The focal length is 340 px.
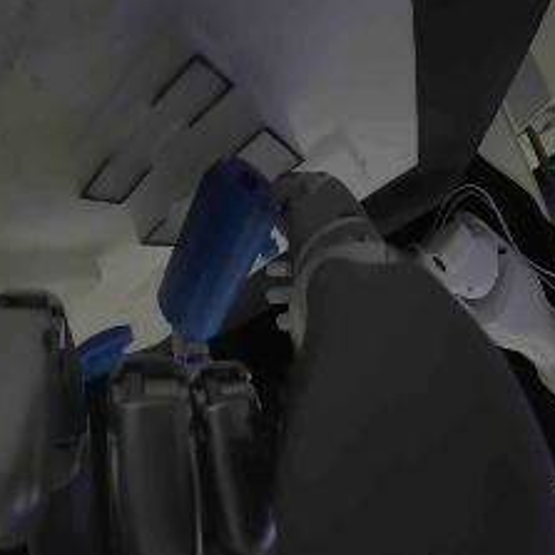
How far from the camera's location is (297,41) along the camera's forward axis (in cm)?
10.6

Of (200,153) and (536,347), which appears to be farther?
(536,347)

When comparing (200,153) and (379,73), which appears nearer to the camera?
(200,153)

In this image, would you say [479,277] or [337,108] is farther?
[479,277]

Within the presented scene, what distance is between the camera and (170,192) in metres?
0.123

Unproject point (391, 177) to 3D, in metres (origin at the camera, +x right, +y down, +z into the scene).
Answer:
(0.111, -0.080, 0.315)

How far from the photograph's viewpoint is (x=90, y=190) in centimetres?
9.8

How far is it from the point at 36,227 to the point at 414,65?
0.181 m

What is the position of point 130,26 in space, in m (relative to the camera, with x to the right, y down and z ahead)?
(-0.036, -0.051, 0.073)

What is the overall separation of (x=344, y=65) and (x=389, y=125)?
0.086 m

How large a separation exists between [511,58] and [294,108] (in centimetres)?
17.6

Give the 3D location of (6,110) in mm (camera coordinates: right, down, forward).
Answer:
(-69, -37, 68)

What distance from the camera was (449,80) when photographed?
0.603ft

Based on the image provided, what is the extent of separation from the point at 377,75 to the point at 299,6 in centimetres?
6.7

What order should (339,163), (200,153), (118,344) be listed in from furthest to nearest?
(118,344) → (339,163) → (200,153)

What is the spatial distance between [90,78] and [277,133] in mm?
63

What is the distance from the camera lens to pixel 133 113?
8.7cm

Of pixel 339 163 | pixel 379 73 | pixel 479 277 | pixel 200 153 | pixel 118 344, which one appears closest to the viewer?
pixel 200 153

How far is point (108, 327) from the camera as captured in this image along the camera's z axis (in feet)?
0.891

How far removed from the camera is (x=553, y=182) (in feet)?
3.915

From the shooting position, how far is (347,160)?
0.717 feet

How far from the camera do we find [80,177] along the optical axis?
97mm
